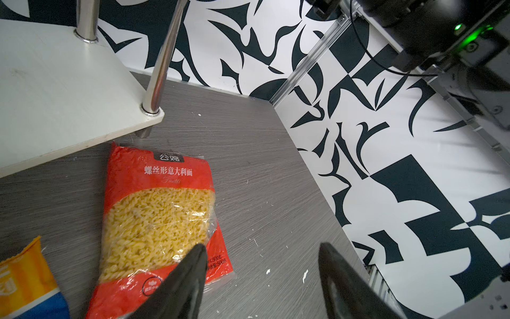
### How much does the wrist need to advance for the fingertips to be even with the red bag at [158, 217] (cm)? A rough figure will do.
13 cm.

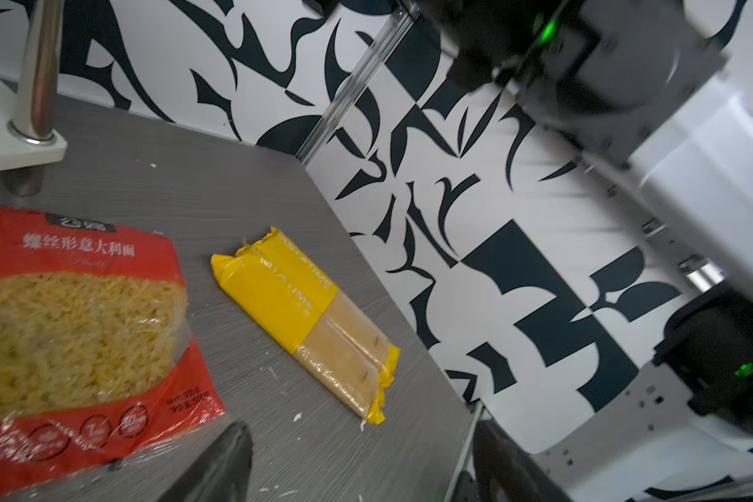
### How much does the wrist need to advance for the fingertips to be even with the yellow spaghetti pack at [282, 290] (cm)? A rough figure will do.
32 cm.

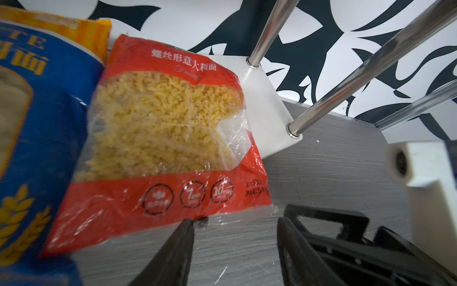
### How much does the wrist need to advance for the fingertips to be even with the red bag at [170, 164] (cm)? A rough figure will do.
5 cm.

